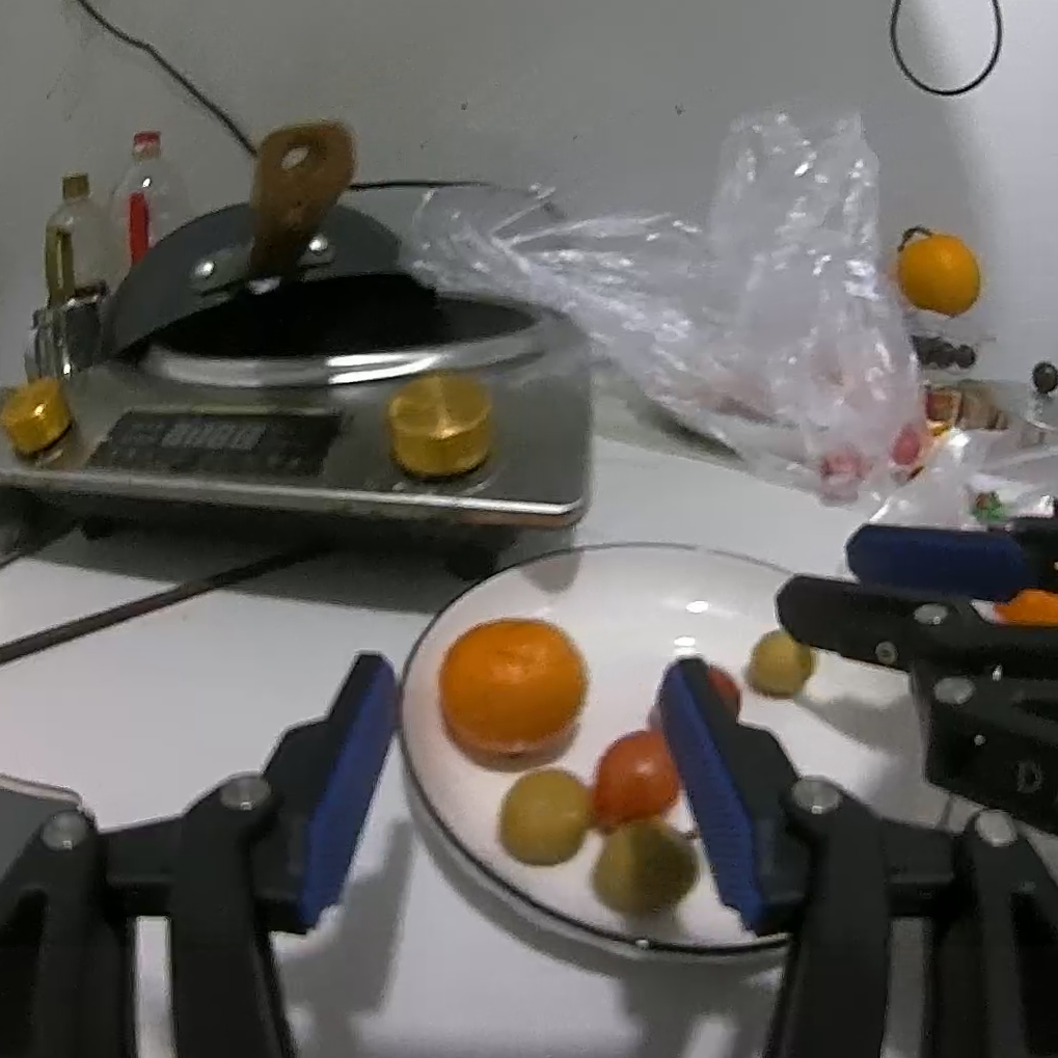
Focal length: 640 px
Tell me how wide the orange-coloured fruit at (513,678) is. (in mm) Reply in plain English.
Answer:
Width-wise, the orange-coloured fruit at (513,678) comes in at 42 millimeters.
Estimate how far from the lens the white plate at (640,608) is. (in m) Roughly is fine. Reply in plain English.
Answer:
Relative to the camera, the white plate at (640,608) sits at a depth of 0.25 meters.
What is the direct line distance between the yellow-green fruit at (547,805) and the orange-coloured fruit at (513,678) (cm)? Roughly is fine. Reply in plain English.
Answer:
The orange-coloured fruit at (513,678) lies at a distance from the yellow-green fruit at (547,805) of about 4 centimeters.
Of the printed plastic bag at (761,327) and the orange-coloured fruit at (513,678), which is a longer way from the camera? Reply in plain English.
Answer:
In this photo, of the printed plastic bag at (761,327) and the orange-coloured fruit at (513,678), the more distant one is the printed plastic bag.
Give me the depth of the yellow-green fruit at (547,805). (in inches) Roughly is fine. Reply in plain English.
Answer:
The range from the camera to the yellow-green fruit at (547,805) is 6 inches.
